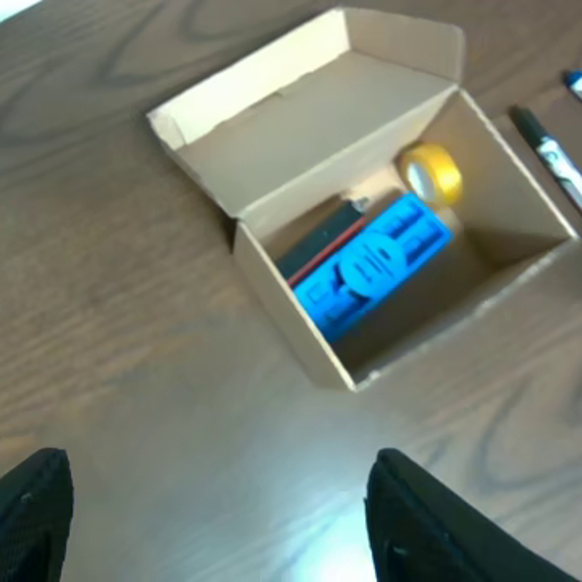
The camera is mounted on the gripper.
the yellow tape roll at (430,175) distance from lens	42 cm.
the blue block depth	42 cm.
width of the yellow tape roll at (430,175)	6 cm.
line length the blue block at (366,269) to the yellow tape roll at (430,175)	9 cm.
